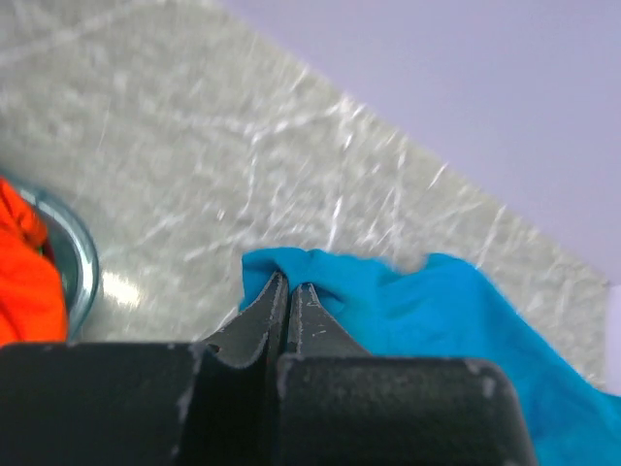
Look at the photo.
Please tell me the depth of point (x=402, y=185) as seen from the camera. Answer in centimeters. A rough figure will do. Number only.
59
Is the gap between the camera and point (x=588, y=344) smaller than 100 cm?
Yes
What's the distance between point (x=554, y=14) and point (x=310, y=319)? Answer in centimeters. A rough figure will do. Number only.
48
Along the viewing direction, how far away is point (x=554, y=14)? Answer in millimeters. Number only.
405
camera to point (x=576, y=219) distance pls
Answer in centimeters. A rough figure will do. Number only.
67
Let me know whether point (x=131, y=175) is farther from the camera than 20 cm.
Yes
